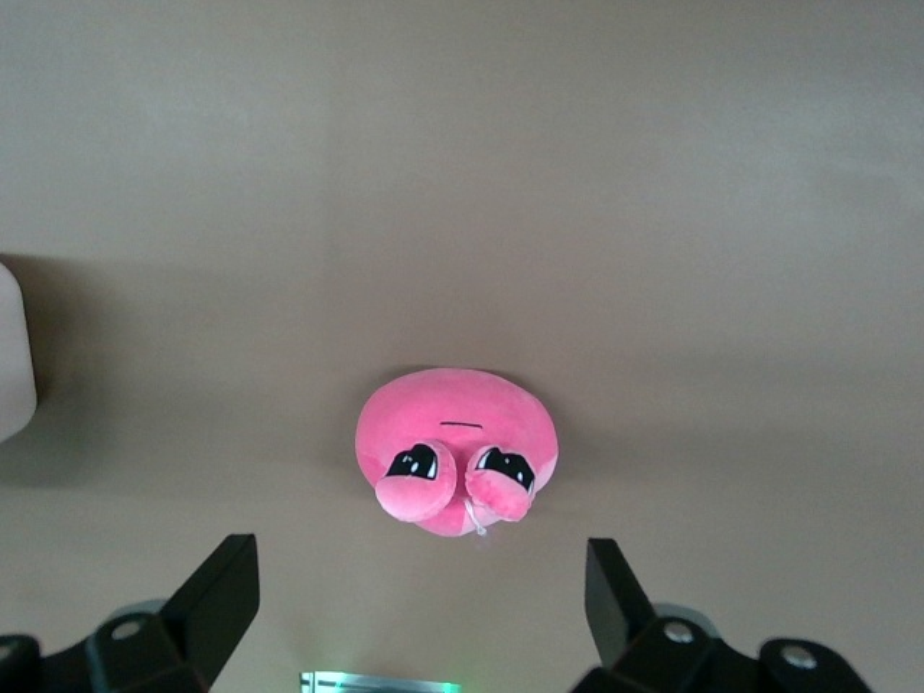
Measured only along the gripper's pointing direction, how far away from the fingertips is the pink toy located at (456, 446)?
Roughly 26.8 cm.
what's the side-to-side gap from the fingers to the pink toy located at (456, 446)
0.7 cm to the right.
